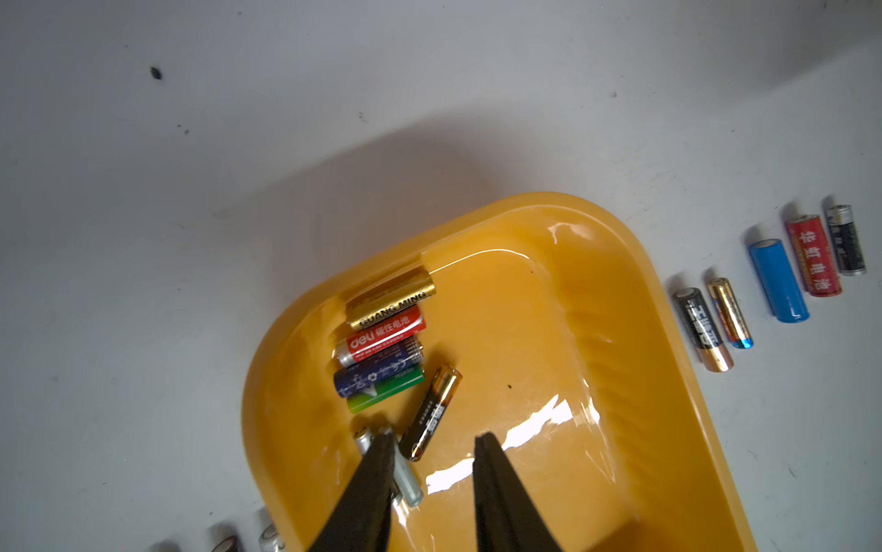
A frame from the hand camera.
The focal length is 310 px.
Depth-wise, along the approach, the silver battery seen at x=408, y=482 lies in front of the fingers by 4.1 centimetres.
For the fingertips to be even with the storage box seen at x=596, y=382, the arm must advance 7.2 centimetres.
On the wrist cam picture, the silver battery seen at x=408, y=482 is away from where the fingers aim, vertically, by 8.6 centimetres down.
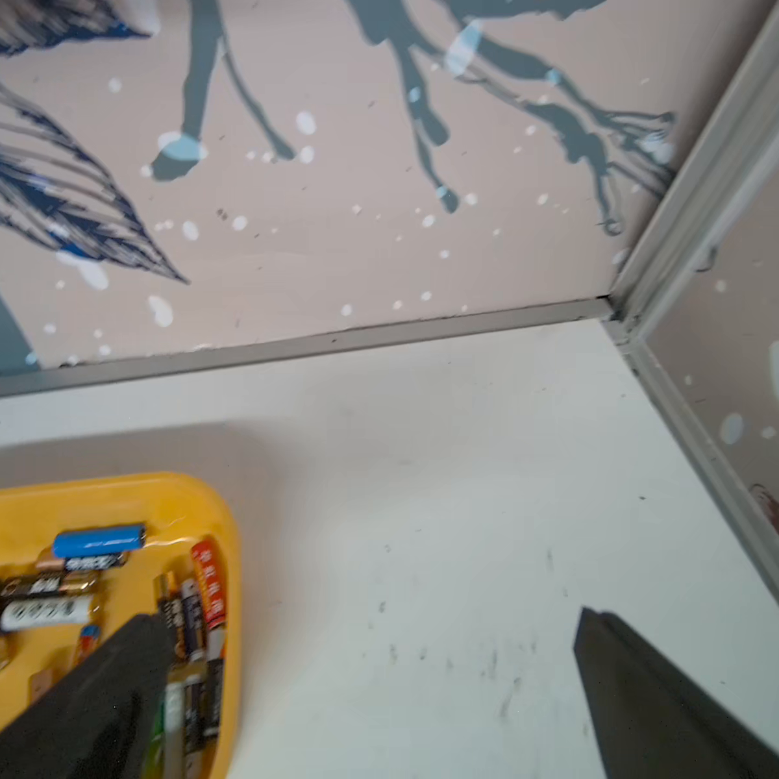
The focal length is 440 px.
Depth-wise, along the approach, the blue battery seen at x=98, y=540 lies in front of the fingers by 14.7 centimetres.
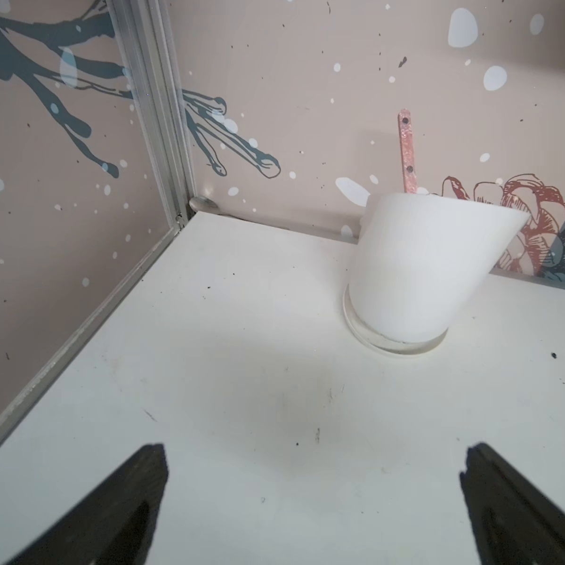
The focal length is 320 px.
Depth-wise, along the approach, the white cup seen at x=421, y=263 lies in front of the fingers by 16.6 centimetres.
